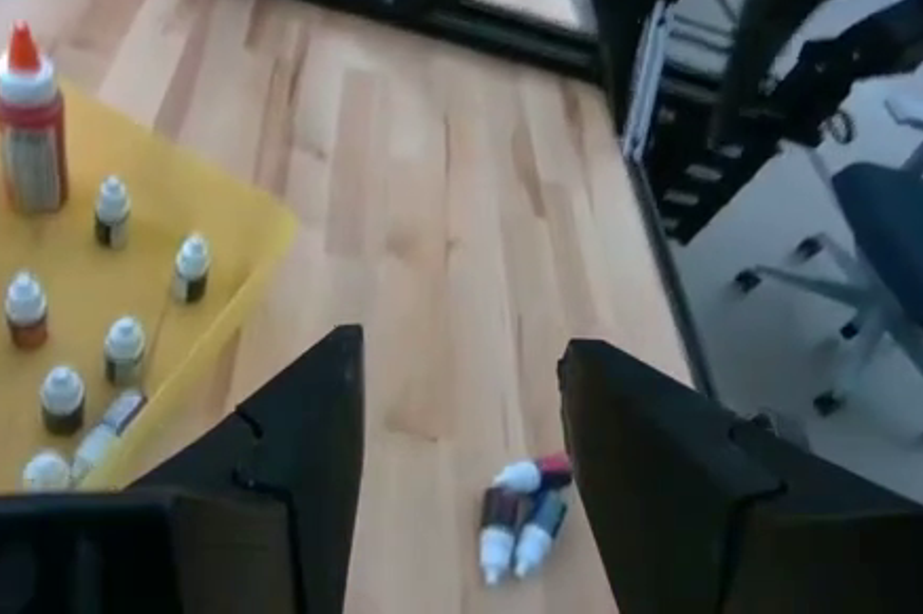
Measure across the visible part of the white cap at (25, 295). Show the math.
True span ≈ 2.6 cm
Opposite edges: (25, 271), (25, 323)
Apparent span = 323 - 271 = 52 px
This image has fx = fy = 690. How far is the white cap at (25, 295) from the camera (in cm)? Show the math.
Distance = focal length * true span / apparent span = 690 * 2.6 / 52 = 34.5 cm
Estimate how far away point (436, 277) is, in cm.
47.6
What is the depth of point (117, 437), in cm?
32.6
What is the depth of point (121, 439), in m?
0.329
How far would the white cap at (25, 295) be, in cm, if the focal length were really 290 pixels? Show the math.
Distance = focal length * true span / apparent span = 290 * 2.6 / 52 = 14.5 cm
